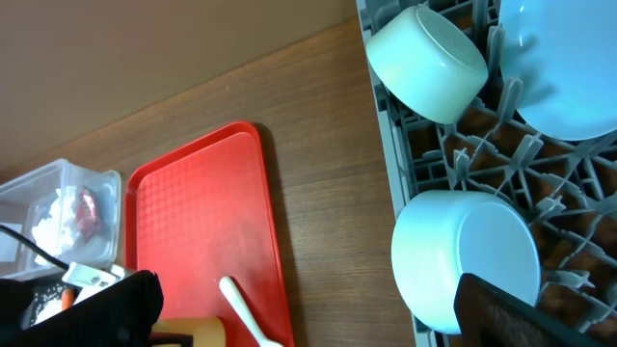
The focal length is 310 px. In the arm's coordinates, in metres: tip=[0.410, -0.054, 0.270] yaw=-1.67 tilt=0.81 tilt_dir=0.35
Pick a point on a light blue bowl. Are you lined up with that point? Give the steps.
Light blue bowl: at (560, 48)
Going straight down, the gripper lands at: (394, 273)
Error right in the picture ≈ 0.147 m
Error up in the picture ≈ 0.187 m
Picture right, in the arm's axes = (cos(yaw), sin(yaw)) = (cos(-1.67), sin(-1.67)) = (-0.099, -0.995)
Picture up, in the arm's axes = (-sin(yaw), cos(yaw)) = (0.995, -0.099)
Move = error right * picture right + error up * picture up = 0.147 * (-0.099, -0.995) + 0.187 * (0.995, -0.099) = (0.172, -0.165) m
New position = tip + move = (0.410, -0.054) + (0.172, -0.165) = (0.582, -0.219) m
Distance to move = sqrt(0.172^2 + (-0.165)^2) = 0.238 m
Lined up (within 0.02 m)? 0.238 >= 0.02, so no
